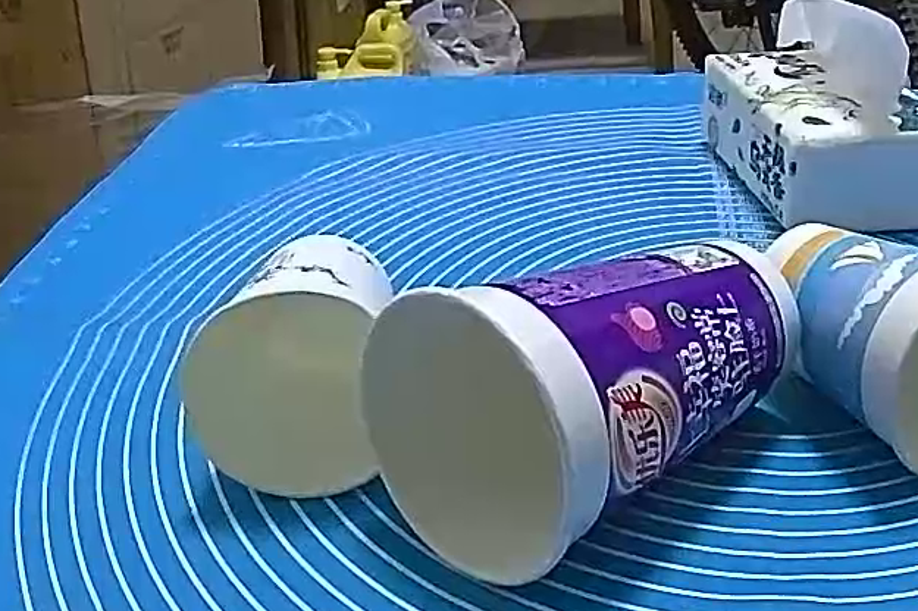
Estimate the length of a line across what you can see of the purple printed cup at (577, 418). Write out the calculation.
True size ≈ 12.2 cm
Edge pixels: (375, 453), (772, 386)
Apparent size = √((772 - 375)² + (453 - 386)²) = 403 px
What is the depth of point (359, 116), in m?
0.63
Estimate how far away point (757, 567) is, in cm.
30.8
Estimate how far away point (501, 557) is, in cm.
28.9
